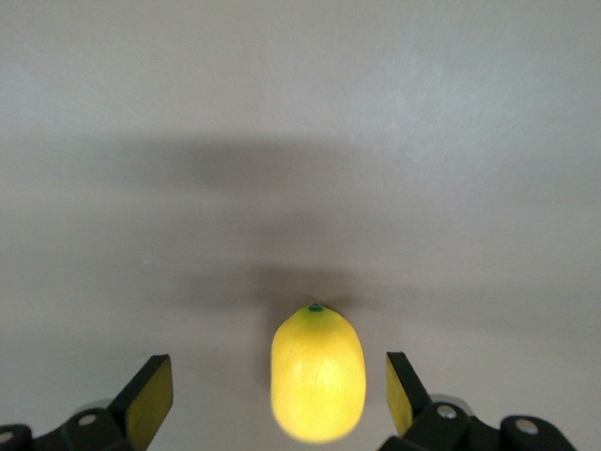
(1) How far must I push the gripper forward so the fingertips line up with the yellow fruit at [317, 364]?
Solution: Around 0.034m to go.
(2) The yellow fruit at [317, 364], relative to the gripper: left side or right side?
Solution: From what I can see, right.
